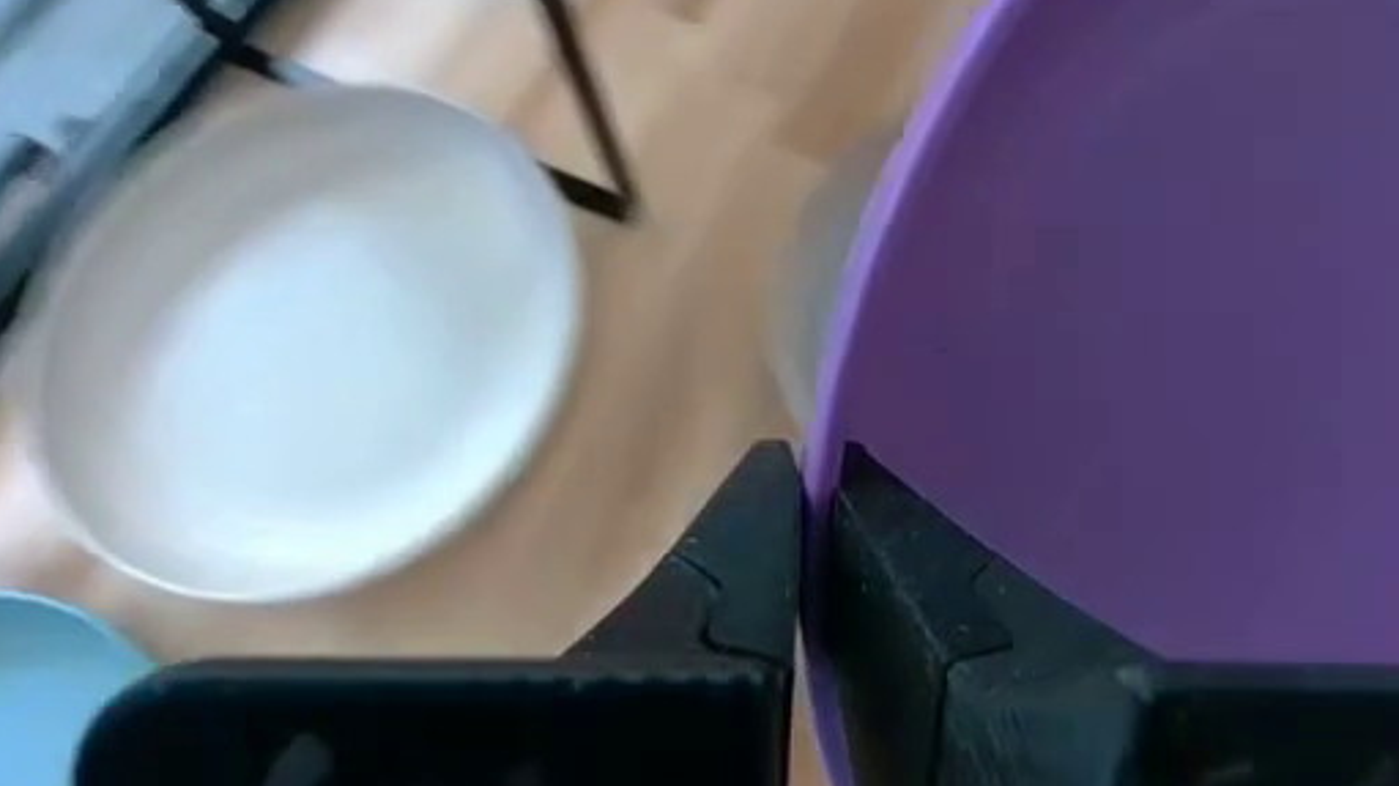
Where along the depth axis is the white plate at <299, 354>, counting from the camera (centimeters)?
34.1

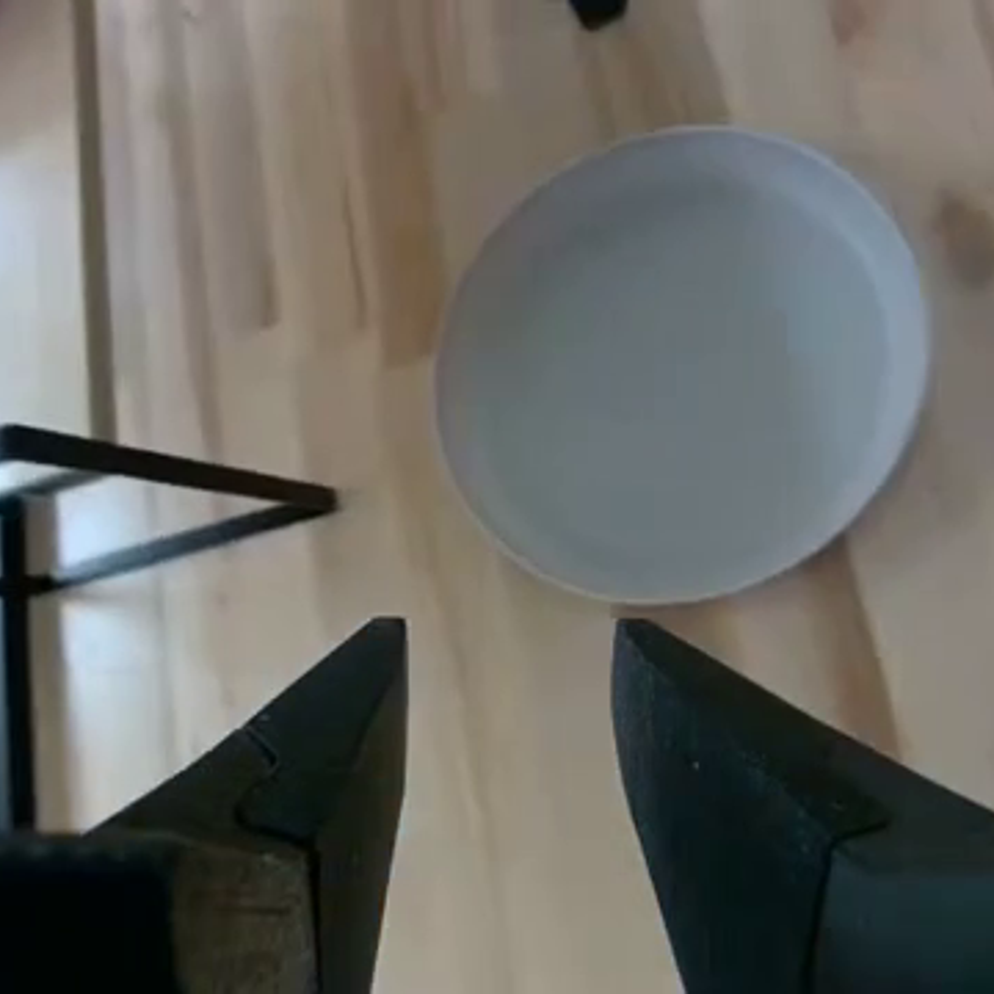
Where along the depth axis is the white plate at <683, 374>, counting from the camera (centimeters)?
35.3

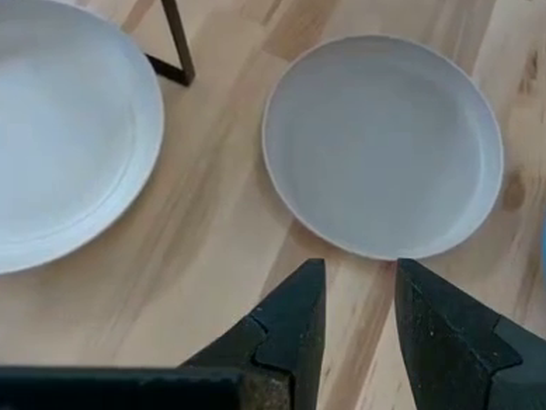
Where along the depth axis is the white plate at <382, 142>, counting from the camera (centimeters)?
36.4

